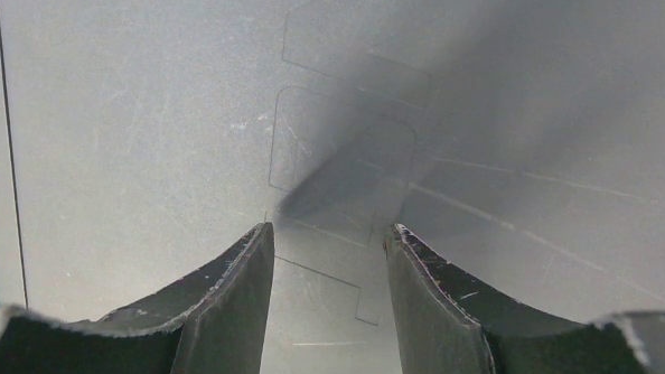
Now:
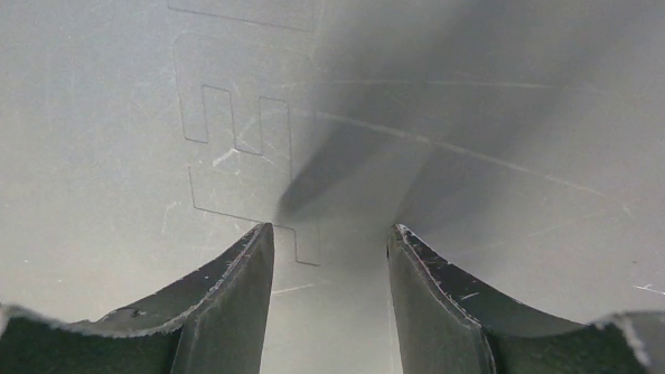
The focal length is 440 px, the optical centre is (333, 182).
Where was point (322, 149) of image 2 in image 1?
[407, 219]
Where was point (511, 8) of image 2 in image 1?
[618, 122]
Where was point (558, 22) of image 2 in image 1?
[659, 143]
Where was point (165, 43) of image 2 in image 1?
[270, 91]
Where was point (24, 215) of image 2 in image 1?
[78, 229]
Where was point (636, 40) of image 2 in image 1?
out of view
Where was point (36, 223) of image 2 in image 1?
[89, 239]
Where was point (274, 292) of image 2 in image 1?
[326, 345]
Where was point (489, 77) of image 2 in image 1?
[584, 181]
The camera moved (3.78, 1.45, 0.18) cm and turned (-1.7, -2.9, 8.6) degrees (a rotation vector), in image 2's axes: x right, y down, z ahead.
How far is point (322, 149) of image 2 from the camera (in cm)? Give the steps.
Match in image 1: (407, 219)
Lens distortion: small
With the camera's turn undone = (407, 219) rotated by (1.7, 2.9, -8.6) degrees = (434, 193)
Parallax in x = 434 - 322 = 112 px
Pixels from centre = 434 - 333 = 101 px
Depth = (focal length * move right - pixels from centre * move ahead) / parallax = (440 * 3.78 - 101 * 0.18) / 112 = (1663.2 - 18.18) / 112 = 1645.02 / 112 = 14.7 cm
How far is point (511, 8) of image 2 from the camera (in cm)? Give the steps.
Match in image 1: (618, 122)
Lens distortion: small
With the camera's turn undone = (618, 122) rotated by (1.7, 2.9, -8.6) degrees = (639, 61)
Parallax in x = 639 - 511 = 128 px
Pixels from centre = 639 - 333 = 306 px
Depth = (focal length * move right - pixels from centre * move ahead) / parallax = (440 * 3.78 - 306 * 0.18) / 128 = (1663.2 - 55.08) / 128 = 1608.12 / 128 = 12.6 cm
